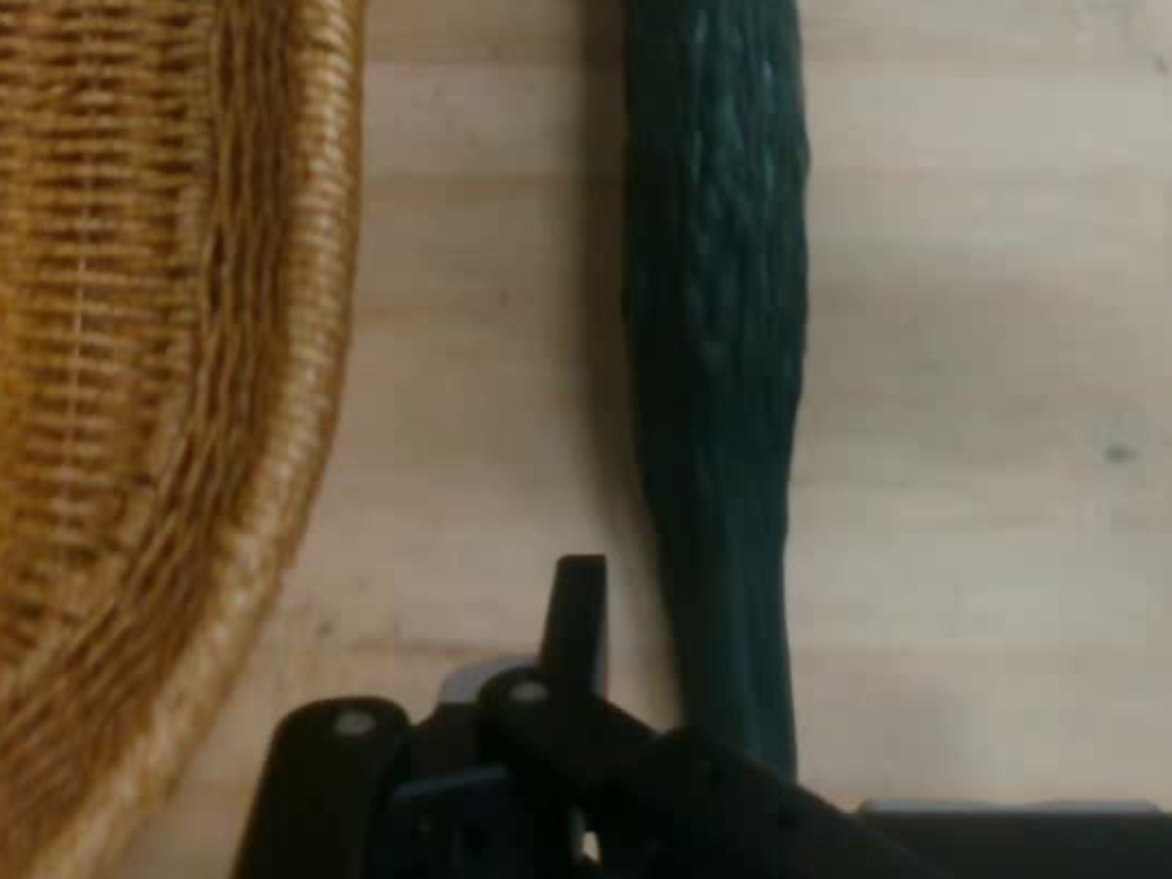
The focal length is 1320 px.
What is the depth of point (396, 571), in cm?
26.3
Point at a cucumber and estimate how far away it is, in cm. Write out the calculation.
Location: (713, 90)
Endpoints: (624, 307), (805, 301)
Size in the image = sqrt((805 - 624)^2 + (307 - 301)^2) = 181 px
True size ≈ 3.4 cm
Distance from the camera = focal length * true size / size in the image = 1320 * 3.4 / 181 = 24.8 cm
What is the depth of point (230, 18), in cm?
27.4
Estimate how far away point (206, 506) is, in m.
0.256
